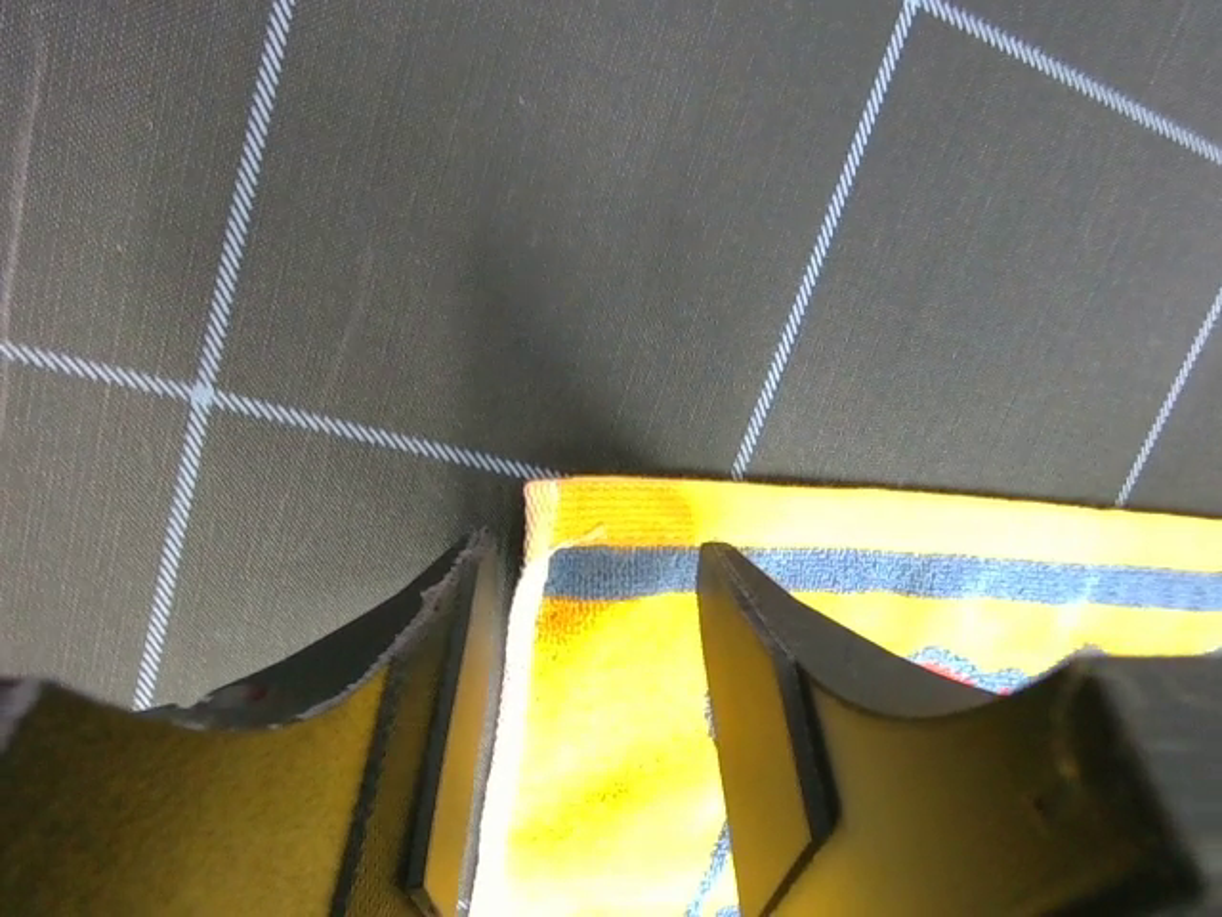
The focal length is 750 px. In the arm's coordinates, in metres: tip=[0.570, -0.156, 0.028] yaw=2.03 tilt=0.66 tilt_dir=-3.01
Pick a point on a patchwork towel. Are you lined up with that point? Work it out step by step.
Patchwork towel: pixel (604, 816)
Going straight down, the gripper lands at: (590, 546)
Offset right in the picture ≈ 0.003 m
Offset up in the picture ≈ -0.066 m
Picture right, in the arm's axes = (cos(yaw), sin(yaw)) = (cos(2.03), sin(2.03)) = (-0.443, 0.896)
Picture up, in the arm's axes = (-sin(yaw), cos(yaw)) = (-0.896, -0.443)
Move = offset right × picture right + offset up × picture up = 0.003 × (-0.443, 0.896) + (-0.066) × (-0.896, -0.443) = (0.058, 0.032) m
Goal = tip + move = (0.570, -0.156) + (0.058, 0.032) = (0.628, -0.124) m
Length of the move = √(0.058² + 0.032²) = 0.066 m
Lined up (within 0.02 m)? 0.066 ≥ 0.02, so no
